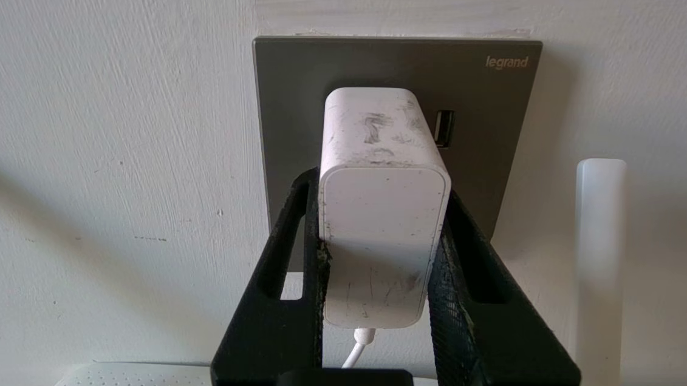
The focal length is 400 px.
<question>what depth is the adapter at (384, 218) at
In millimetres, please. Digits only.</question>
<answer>97</answer>
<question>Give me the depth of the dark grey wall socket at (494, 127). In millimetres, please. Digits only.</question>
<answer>131</answer>
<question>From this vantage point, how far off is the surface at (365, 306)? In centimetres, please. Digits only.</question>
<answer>11.4</answer>
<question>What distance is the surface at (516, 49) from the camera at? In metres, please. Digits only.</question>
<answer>0.119</answer>
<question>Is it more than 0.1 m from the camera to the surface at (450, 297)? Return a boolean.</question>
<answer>False</answer>
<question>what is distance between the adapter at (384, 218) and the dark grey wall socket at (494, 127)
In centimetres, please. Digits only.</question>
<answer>5.9</answer>
